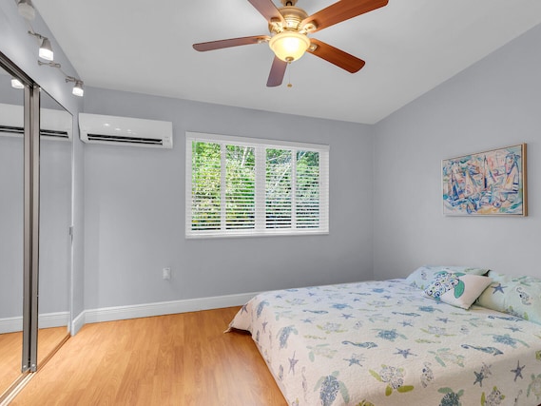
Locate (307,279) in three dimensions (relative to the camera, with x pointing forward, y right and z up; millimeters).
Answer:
(3933, 521, -1048)

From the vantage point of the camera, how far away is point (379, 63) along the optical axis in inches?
108

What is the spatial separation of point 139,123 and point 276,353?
262 centimetres

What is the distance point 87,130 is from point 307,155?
102 inches

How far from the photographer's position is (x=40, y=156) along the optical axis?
7.44 ft

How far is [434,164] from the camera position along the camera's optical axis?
326 centimetres

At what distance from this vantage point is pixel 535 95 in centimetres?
231

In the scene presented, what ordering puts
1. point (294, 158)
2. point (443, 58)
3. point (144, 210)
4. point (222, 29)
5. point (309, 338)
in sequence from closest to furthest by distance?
point (309, 338)
point (222, 29)
point (443, 58)
point (144, 210)
point (294, 158)

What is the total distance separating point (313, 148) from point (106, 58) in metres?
2.55

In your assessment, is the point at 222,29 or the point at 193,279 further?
the point at 193,279

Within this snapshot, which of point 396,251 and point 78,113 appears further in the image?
point 396,251

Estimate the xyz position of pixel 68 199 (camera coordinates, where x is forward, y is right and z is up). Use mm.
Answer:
(2755, -1864, 36)

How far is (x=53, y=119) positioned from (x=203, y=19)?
149cm

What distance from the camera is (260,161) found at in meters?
3.81

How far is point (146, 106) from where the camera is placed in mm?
3357

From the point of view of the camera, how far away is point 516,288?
2227 mm

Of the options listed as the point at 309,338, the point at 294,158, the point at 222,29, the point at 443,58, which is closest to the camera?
the point at 309,338

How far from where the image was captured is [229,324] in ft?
9.96

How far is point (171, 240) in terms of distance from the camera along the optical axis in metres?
3.43

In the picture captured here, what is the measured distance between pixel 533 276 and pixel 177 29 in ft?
11.6

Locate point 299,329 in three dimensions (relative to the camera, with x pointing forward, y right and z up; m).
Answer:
(1.98, 0.21, -0.87)

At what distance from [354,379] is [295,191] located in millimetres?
2784

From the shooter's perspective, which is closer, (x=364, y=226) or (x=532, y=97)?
(x=532, y=97)
